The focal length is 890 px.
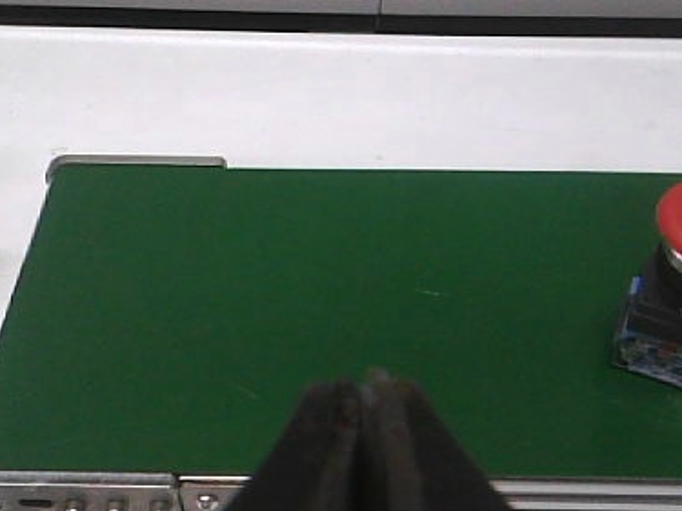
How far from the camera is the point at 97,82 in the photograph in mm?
543

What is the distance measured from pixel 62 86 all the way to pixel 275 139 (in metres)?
0.137

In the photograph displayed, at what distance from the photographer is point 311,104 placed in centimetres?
53.3

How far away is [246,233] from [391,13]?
262mm

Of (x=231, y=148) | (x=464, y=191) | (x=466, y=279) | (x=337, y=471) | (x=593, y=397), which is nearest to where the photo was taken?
(x=337, y=471)

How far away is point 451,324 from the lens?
34.5 centimetres

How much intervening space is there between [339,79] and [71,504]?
0.323 meters

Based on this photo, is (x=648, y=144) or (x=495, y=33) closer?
(x=648, y=144)

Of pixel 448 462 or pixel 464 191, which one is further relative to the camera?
pixel 464 191

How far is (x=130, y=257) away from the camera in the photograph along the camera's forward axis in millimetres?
368

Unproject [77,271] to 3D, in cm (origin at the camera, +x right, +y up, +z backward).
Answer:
(-10.6, -0.7, -36.3)

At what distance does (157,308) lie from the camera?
351mm

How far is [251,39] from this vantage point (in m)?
0.574

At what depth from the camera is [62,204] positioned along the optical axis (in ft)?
1.267

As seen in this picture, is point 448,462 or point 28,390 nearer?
point 448,462

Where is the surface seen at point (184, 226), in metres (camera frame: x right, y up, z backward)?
(-0.066, 0.012, -0.378)

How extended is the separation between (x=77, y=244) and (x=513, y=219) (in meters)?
0.184

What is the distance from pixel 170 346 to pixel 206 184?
86 millimetres

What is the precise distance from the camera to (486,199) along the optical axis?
38.8 cm

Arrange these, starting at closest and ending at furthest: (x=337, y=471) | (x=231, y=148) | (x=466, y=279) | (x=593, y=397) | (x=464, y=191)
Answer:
(x=337, y=471) → (x=593, y=397) → (x=466, y=279) → (x=464, y=191) → (x=231, y=148)

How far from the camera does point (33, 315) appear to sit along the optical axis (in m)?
0.348

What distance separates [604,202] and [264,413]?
0.578 ft

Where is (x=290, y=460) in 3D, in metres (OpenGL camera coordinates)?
(-0.005, -0.021, -0.092)
